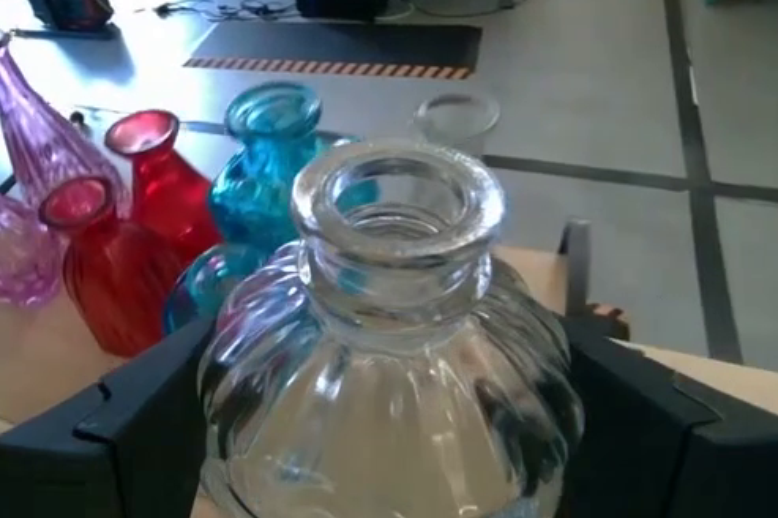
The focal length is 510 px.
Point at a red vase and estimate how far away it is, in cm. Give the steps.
Position in the image: (120, 262)
Endpoints: (67, 288), (155, 235)
Size in pixels = sqrt((155 - 67)^2 + (288 - 235)^2) = 103 px
True size ≈ 5.5 cm
Distance = focal length * true size / size in pixels = 510 * 5.5 / 103 = 27.2 cm
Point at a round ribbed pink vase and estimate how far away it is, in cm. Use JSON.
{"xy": [5, 248], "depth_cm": 31.2}
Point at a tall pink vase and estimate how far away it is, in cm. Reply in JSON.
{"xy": [54, 155], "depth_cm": 33.4}
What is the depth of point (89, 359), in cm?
30.9
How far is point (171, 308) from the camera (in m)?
0.233
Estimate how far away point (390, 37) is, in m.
2.599
